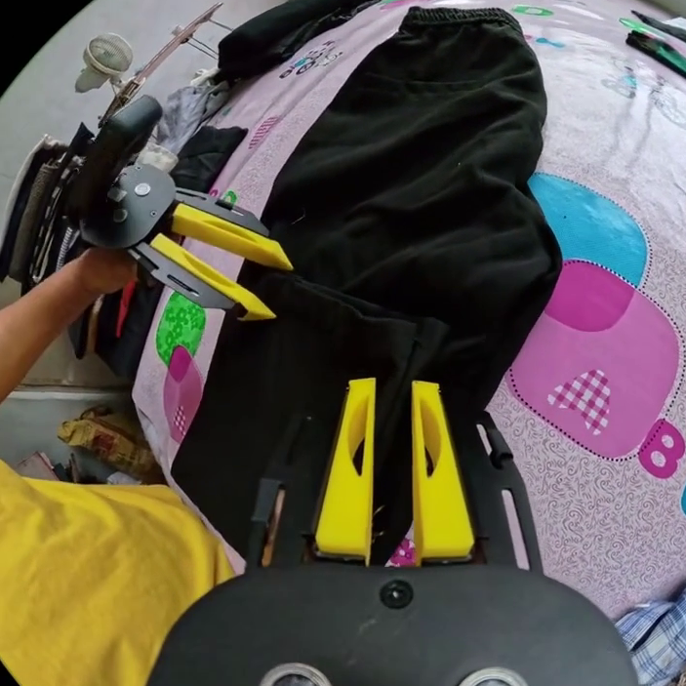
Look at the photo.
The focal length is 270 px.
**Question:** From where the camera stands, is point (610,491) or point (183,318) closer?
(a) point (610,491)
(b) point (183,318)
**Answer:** a

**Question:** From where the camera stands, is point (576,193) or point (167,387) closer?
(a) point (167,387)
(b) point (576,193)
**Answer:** b

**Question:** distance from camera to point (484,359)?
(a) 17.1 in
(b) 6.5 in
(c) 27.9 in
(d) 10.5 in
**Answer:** b

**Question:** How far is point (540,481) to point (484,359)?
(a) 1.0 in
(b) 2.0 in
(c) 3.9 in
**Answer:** c

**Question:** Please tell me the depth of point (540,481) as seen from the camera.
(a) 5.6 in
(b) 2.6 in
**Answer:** a

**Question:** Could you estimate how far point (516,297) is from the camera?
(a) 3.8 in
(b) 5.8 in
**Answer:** b

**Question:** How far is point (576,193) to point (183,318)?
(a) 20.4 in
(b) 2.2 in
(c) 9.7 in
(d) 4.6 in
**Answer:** a

